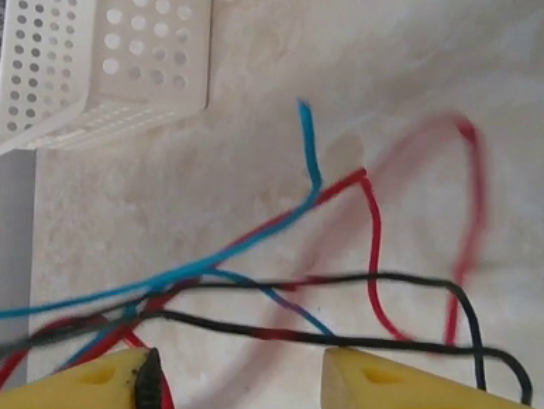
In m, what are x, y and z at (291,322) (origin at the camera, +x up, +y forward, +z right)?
(-0.056, 0.272, 0.009)

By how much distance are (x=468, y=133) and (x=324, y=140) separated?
0.246ft

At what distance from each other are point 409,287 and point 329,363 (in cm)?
13.7

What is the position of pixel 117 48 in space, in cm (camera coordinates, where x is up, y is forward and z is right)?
(8.7, 30.0, -8.6)

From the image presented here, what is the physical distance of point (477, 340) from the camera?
195 mm

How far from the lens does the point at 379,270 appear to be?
23.1 centimetres

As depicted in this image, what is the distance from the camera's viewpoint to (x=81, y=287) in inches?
20.04

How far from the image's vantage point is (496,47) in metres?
0.194

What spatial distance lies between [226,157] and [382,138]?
11.9 centimetres

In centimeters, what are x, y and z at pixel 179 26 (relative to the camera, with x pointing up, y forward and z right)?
(10.9, 32.9, -5.6)

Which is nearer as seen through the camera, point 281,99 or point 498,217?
point 498,217

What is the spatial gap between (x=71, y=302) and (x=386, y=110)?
0.398 meters

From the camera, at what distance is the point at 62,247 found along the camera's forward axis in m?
0.560

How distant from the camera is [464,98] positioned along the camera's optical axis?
0.203 metres

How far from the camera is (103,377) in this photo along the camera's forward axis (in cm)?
8.1

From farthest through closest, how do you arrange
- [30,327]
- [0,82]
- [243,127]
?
[30,327] > [0,82] > [243,127]

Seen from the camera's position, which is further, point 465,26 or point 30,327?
point 30,327

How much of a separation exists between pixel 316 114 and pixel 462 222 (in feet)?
0.306

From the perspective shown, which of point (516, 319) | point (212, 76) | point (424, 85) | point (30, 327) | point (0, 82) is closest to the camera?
point (516, 319)

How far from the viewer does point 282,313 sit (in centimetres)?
27.8

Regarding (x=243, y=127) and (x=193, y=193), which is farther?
(x=193, y=193)

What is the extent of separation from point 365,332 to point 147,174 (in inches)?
9.19

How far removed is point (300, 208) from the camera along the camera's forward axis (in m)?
0.271
